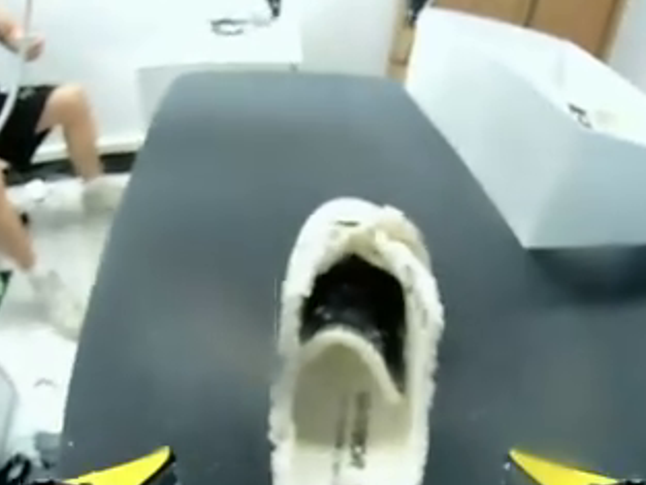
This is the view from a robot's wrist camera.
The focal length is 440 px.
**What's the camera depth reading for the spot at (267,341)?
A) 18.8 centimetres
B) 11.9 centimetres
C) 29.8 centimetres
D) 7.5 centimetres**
C

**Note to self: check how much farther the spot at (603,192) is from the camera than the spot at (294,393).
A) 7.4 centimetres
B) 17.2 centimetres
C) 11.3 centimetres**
B

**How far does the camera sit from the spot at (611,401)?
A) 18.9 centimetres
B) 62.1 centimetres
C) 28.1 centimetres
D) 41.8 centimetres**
C

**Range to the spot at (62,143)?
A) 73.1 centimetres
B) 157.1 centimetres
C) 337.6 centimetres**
B

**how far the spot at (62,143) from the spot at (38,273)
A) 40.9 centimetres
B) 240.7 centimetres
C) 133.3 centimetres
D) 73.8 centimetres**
D

